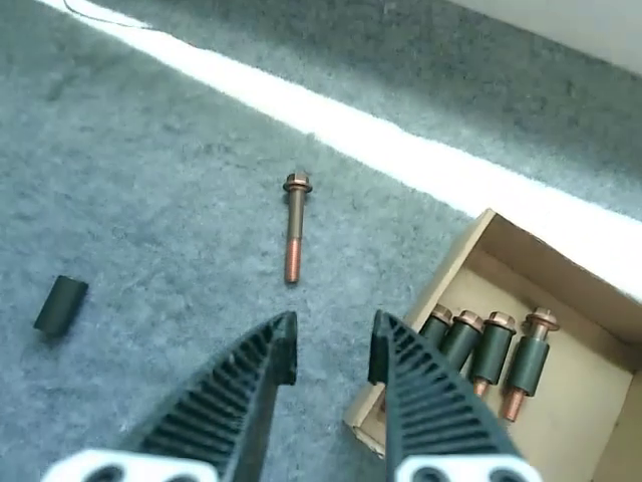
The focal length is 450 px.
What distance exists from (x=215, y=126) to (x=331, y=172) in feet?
0.300

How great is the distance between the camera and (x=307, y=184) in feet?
1.004

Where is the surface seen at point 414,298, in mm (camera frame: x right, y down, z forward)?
(55, 38, 303)

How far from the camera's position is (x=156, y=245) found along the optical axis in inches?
11.73

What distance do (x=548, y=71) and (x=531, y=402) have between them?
10.33 inches

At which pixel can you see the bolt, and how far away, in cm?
(295, 226), 30.1 cm

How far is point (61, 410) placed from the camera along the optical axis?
0.262 meters

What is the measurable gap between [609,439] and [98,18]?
468mm

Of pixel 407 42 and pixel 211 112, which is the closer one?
pixel 211 112

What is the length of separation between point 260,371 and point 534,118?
1.100 feet

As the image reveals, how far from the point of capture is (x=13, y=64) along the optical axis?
0.333 meters

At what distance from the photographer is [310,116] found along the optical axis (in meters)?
0.341

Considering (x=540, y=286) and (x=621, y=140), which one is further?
(x=621, y=140)

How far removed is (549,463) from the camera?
0.276 metres

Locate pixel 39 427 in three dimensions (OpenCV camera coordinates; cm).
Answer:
(-16.8, 10.6, 25.8)

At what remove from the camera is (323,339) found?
11.34 inches

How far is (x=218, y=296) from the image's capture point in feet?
0.953

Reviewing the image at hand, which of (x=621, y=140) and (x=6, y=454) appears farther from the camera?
(x=621, y=140)

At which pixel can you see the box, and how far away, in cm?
[562, 276], 28.7 cm
